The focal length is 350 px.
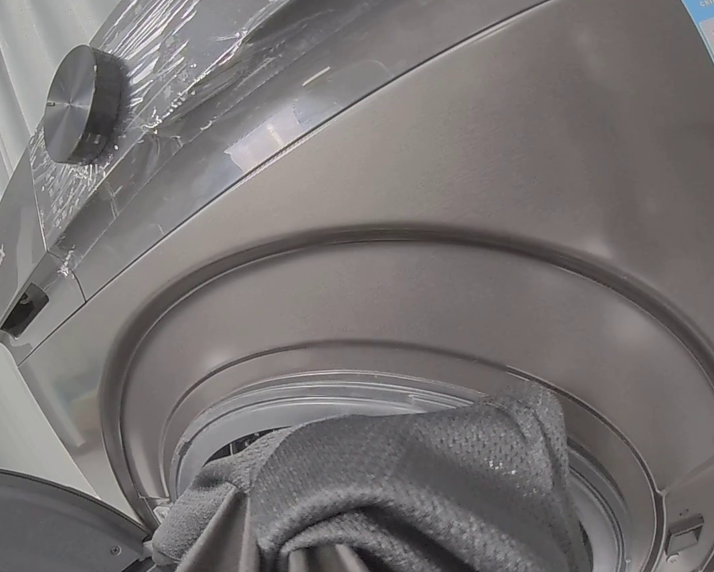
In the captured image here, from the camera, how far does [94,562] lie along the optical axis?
179 mm

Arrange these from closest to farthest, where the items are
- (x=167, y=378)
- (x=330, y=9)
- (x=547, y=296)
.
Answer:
(x=330, y=9), (x=547, y=296), (x=167, y=378)

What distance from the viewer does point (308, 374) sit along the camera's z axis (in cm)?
15.9

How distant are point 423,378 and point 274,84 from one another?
12.8 cm

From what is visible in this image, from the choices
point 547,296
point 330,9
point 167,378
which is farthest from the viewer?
point 167,378

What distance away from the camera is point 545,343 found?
0.420 feet

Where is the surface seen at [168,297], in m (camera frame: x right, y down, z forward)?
(-0.094, 0.005, 0.158)

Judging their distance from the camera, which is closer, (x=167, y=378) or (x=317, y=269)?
(x=317, y=269)

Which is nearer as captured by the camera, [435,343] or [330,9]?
[330,9]

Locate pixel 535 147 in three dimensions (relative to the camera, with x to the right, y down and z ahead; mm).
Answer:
(57, -42, 104)

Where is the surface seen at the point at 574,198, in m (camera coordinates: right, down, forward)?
(0.070, -0.028, 0.106)

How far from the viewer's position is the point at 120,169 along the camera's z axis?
0.425ft

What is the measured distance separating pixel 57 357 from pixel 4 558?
17.8 centimetres

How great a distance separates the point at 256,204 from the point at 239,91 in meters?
0.043

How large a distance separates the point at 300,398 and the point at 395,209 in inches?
3.81

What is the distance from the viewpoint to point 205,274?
0.486ft

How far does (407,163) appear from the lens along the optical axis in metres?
0.113

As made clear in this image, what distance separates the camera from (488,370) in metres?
0.139

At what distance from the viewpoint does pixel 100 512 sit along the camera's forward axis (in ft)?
0.674

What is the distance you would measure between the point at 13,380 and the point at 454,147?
6.824 ft

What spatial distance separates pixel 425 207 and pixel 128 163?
12.6 centimetres

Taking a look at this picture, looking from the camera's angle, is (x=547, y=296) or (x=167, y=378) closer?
(x=547, y=296)

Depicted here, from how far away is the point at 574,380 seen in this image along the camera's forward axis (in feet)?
0.427
